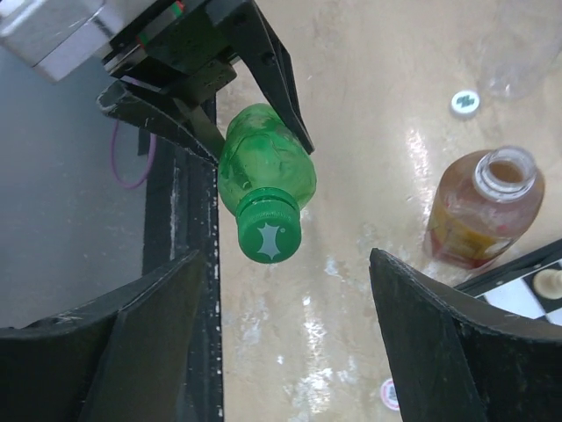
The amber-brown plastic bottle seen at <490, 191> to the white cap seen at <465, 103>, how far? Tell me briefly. Looks like 227 millimeters.
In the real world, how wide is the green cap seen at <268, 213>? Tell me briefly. 27 millimeters
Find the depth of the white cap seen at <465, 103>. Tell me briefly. 382 millimeters, roughly.
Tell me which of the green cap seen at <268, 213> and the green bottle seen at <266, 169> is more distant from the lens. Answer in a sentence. The green bottle is the more distant one.
